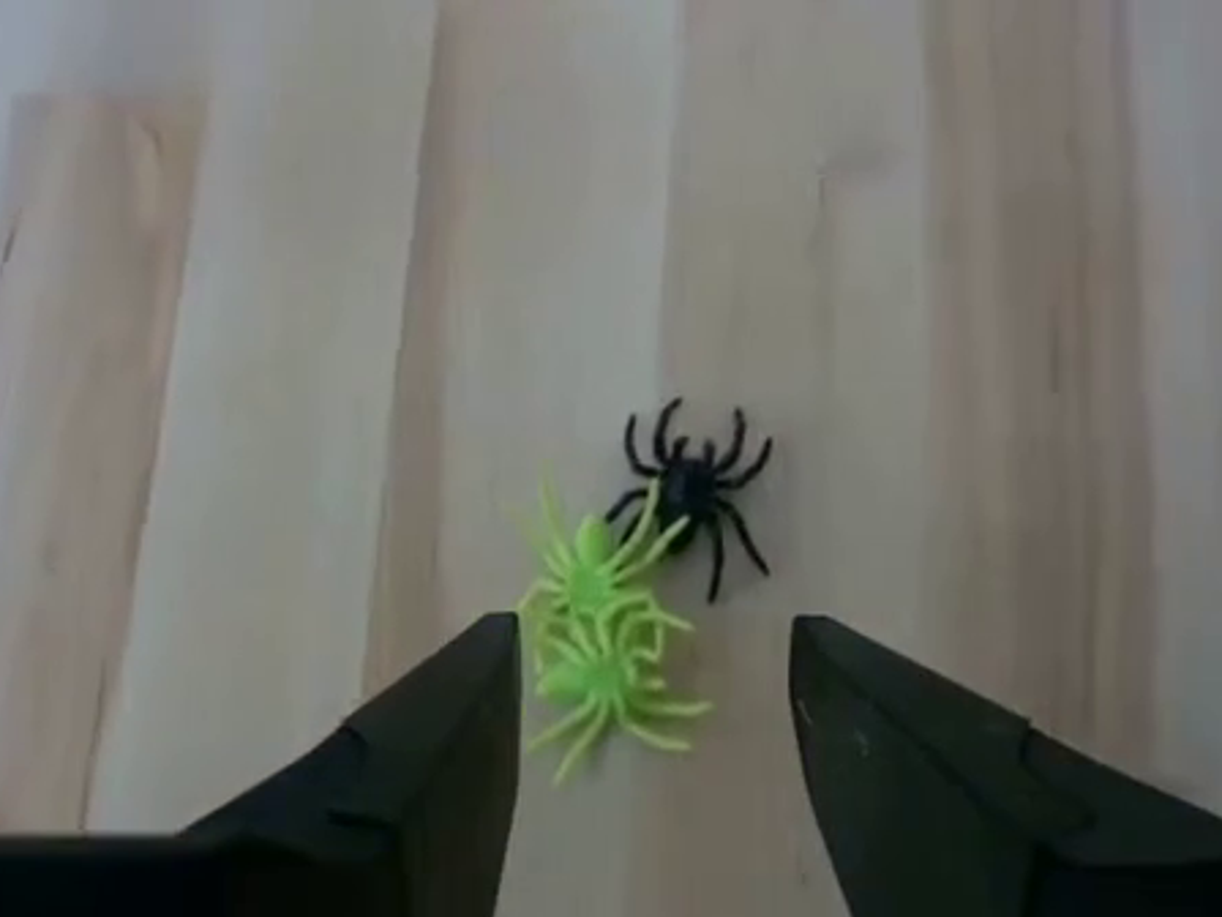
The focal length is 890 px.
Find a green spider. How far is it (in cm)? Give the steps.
Location: (604, 678)
Opposite edges: (563, 759), (651, 655)
Apparent size = √((651 - 563)² + (759 - 655)²) = 136 px
Actual size ≈ 2.2 cm
Distance = focal length × actual size / apparent size = 890 × 2.2 / 136 = 14.4 cm
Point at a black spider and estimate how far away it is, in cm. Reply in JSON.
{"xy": [694, 476], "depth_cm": 14.3}
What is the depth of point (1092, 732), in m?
0.131
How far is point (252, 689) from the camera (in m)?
0.148
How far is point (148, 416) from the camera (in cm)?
15.9
